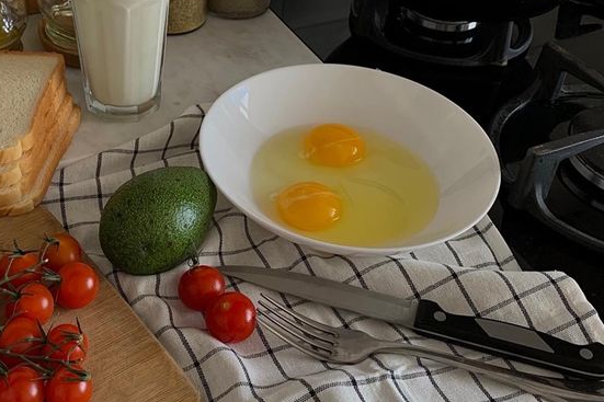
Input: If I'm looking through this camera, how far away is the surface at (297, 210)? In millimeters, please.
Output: The camera is 916 mm from the surface at (297, 210).
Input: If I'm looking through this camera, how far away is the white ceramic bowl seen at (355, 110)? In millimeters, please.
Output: The camera is 1018 mm from the white ceramic bowl seen at (355, 110).
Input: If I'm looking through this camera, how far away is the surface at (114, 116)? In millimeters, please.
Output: The camera is 1035 mm from the surface at (114, 116).
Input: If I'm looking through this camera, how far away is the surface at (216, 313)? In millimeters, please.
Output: The camera is 852 mm from the surface at (216, 313).
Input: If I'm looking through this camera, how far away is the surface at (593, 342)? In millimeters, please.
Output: The camera is 842 mm from the surface at (593, 342).
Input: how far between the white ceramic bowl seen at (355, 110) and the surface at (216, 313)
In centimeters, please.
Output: About 23.5 cm, straight-line.
